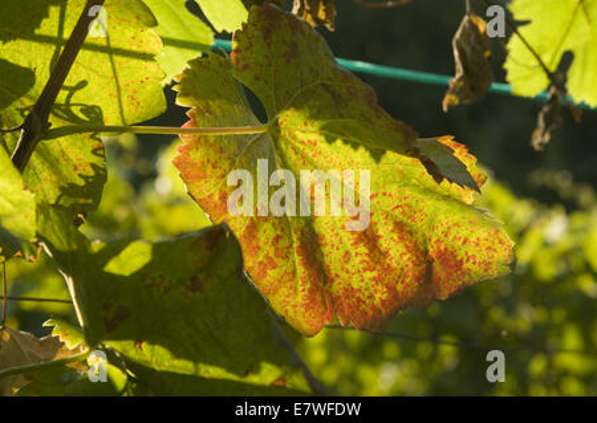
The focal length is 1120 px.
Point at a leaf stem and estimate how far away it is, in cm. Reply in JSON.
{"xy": [153, 129], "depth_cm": 42.0}
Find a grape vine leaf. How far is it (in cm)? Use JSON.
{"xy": [331, 141], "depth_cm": 44.5}
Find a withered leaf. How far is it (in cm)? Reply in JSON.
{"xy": [470, 62], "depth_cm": 57.3}
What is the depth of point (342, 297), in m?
0.454
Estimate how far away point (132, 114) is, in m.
0.449
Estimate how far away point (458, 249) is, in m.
0.444
